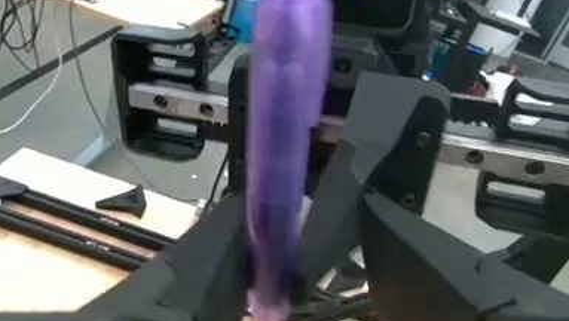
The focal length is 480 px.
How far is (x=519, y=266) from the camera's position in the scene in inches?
23.72

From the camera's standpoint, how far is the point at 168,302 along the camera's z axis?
0.061 m

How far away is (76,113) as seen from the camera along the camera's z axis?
2576 millimetres

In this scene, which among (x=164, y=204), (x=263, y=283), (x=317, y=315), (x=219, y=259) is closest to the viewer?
(x=219, y=259)

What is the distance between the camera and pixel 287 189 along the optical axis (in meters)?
0.099

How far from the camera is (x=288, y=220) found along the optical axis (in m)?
0.104

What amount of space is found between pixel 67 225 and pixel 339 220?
67.5 centimetres

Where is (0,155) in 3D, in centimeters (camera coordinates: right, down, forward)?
(-128.2, -2.3, 210.8)

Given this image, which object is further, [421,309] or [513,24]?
[513,24]

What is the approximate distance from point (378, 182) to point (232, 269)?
0.097 m

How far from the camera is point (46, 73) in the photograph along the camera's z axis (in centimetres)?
281.9

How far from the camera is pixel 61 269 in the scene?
0.642 metres

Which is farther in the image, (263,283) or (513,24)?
(513,24)

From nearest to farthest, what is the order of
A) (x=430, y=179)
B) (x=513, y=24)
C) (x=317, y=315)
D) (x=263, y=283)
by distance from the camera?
(x=263, y=283) → (x=430, y=179) → (x=317, y=315) → (x=513, y=24)

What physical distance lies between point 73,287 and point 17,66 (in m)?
2.634

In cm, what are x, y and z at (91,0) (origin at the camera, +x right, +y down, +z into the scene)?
(-74.6, -61.7, 179.2)

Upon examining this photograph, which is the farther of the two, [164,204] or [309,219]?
[164,204]

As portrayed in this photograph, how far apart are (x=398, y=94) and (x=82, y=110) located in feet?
8.932

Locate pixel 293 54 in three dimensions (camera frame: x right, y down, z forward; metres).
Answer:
(0.002, -0.019, 0.085)

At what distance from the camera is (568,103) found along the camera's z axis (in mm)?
161

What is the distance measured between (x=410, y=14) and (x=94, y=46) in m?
3.474

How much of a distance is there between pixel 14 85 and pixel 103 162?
2.691ft

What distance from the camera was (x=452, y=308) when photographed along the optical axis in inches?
2.70
